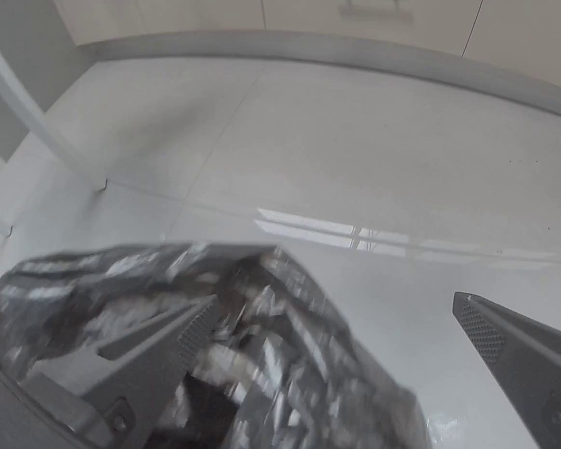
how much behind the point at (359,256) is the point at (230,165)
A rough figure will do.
104 millimetres
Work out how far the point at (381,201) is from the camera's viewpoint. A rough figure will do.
378 millimetres
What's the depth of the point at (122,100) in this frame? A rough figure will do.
607 millimetres
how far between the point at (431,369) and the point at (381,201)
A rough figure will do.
256 millimetres
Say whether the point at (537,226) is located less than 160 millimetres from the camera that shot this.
no
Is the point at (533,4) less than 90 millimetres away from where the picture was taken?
no
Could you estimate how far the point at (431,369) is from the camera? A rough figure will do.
270 millimetres
